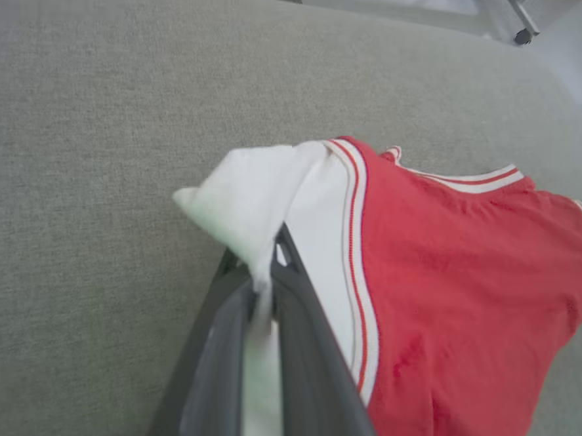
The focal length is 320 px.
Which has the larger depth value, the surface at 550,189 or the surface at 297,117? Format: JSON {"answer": "surface at 550,189"}
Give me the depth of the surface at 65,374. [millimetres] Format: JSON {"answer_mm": 123}
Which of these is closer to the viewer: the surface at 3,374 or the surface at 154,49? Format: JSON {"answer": "surface at 3,374"}
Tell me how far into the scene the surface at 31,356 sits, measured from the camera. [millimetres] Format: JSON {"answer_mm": 119}
